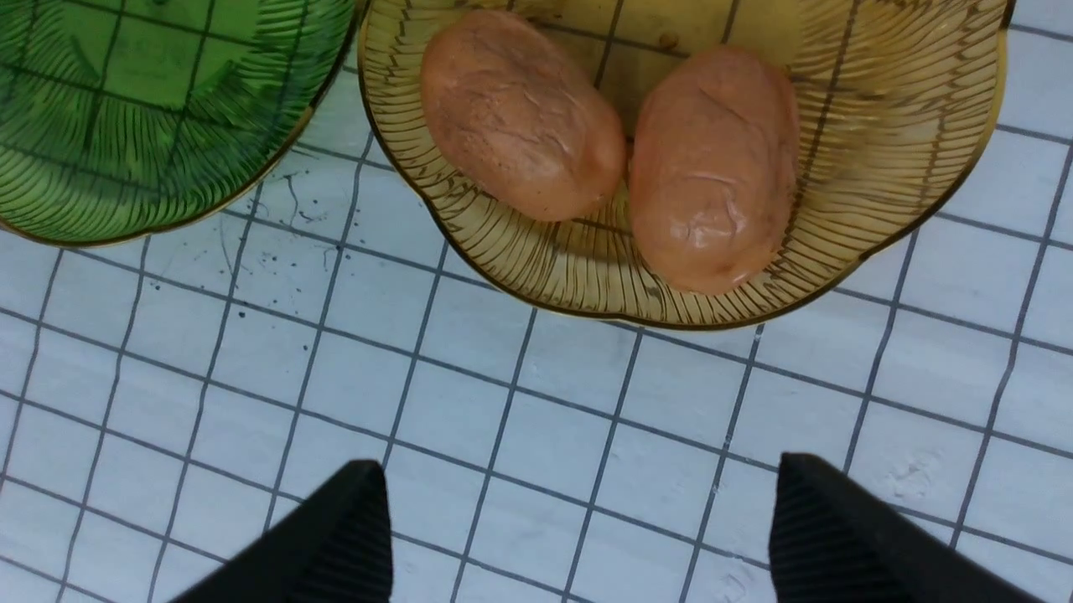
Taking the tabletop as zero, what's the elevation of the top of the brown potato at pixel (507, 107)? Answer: The top of the brown potato at pixel (507, 107) is 6.5cm above the tabletop.
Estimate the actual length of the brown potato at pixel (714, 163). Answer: The estimated length of the brown potato at pixel (714, 163) is 9.1cm.
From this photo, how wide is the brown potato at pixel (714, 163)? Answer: The brown potato at pixel (714, 163) measures 6.0cm across.
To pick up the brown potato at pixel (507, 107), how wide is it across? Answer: The breadth of the brown potato at pixel (507, 107) is about 5.9cm.
